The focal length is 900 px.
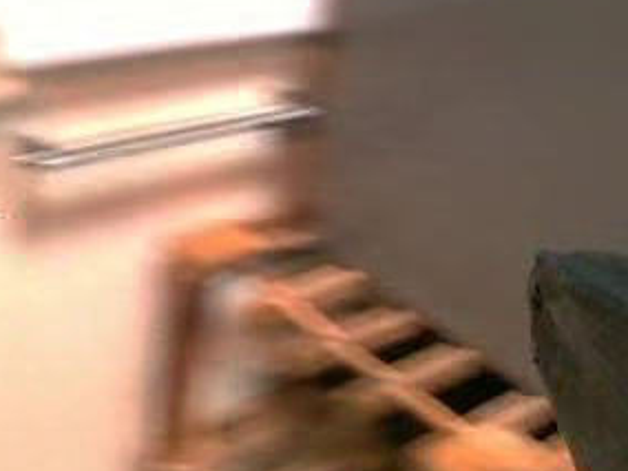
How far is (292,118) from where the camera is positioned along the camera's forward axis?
1.750 ft

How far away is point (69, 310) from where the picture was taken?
535 mm

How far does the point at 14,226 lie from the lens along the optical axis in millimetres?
476

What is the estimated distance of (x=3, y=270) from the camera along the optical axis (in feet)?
1.592

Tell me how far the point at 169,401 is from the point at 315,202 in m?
0.179

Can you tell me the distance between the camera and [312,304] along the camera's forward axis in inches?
21.96

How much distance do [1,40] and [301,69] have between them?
180 mm

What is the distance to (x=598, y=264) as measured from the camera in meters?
0.099

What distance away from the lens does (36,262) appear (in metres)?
0.498

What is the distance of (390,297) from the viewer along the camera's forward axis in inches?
20.19

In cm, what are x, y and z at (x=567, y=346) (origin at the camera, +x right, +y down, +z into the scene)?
(2.6, 1.1, 9.8)

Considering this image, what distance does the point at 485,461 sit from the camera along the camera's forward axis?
450 mm

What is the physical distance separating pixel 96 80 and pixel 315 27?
12.6 cm

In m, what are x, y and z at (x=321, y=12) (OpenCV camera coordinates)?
(0.004, -0.123, 0.498)

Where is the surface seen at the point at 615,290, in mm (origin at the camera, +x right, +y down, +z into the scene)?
(28, 5, 90)

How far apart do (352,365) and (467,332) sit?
0.072 meters
